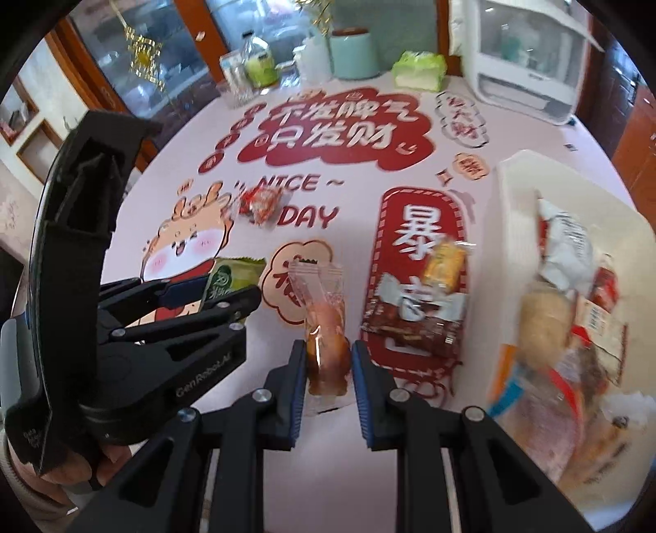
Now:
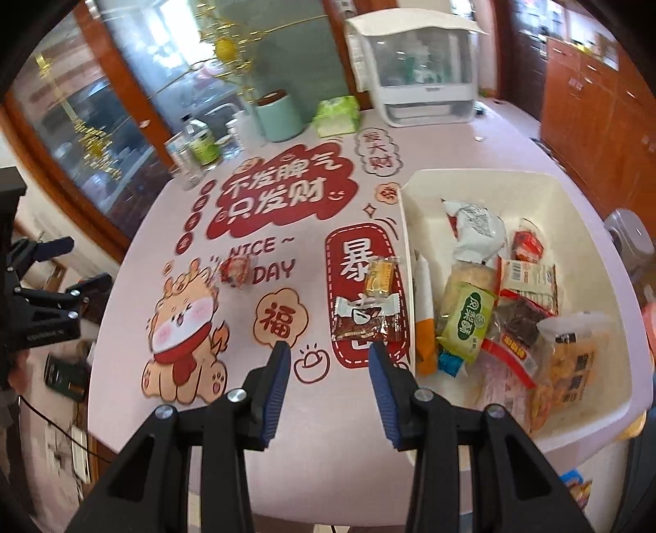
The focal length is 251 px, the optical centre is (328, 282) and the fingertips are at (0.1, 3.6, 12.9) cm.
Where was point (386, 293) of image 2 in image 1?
[448, 289]
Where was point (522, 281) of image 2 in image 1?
[597, 332]
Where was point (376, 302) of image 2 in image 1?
[432, 296]
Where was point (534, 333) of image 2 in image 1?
[591, 393]
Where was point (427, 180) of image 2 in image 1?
[533, 167]
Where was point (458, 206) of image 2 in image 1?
[556, 211]
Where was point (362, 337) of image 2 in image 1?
[404, 338]
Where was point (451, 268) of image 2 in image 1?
[527, 283]
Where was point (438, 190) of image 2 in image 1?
[539, 183]
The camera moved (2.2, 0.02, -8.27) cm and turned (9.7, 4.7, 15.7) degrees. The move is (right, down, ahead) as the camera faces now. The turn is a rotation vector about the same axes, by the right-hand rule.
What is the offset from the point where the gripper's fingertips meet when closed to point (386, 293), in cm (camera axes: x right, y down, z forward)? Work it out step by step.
In image 1: (448, 289)
Lens distortion: too large to triangulate
Depth by eye ≈ 28.6 cm
Right of the camera = (x − centre x) × depth / focal length = (386 − 328) × 28.6 / 251 = 6.6 cm
Down from the camera = (y − centre y) × depth / focal length = (293 − 282) × 28.6 / 251 = 1.3 cm
From the fingertips = (right, down, depth) − fingertips = (6.6, 1.3, 28.6) − (0.1, 3.6, 12.9) = (6.5, -2.3, 15.7) cm
Is that point where the fingertips would close? no
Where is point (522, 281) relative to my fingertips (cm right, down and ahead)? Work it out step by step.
In image 1: (597, 332)
Lens distortion: too large to triangulate
Depth by eye ≈ 21.7 cm
Right of the camera ≈ 21.4 cm
Down from the camera ≈ -0.1 cm
From the fingertips = (right, down, depth) − fingertips = (21.4, -0.1, 21.7) − (0.1, 3.6, 12.9) = (21.3, -3.7, 8.8) cm
Is that point where the fingertips would close? no
